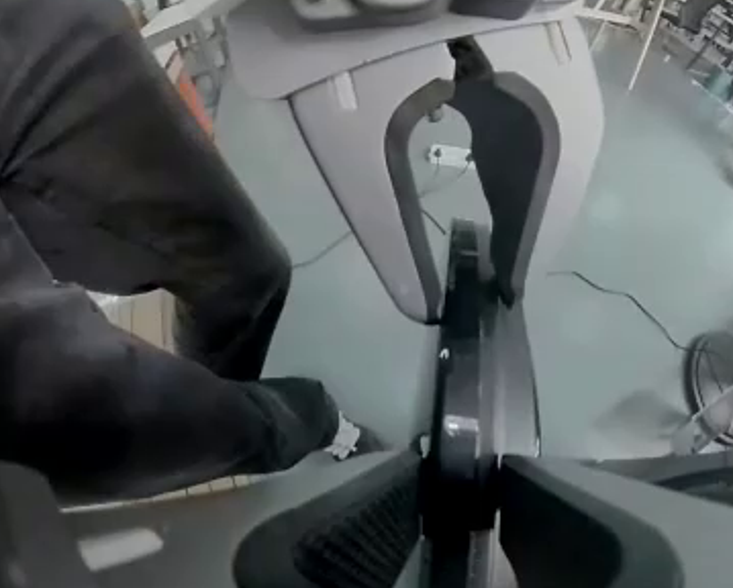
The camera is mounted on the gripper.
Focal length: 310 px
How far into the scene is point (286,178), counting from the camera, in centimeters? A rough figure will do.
121 centimeters

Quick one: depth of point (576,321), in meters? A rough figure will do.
0.78 meters

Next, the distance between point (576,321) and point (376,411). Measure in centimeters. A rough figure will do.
65 centimeters

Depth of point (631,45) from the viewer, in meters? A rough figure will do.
1.74 meters

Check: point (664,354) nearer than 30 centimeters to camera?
No

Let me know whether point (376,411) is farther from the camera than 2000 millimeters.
No

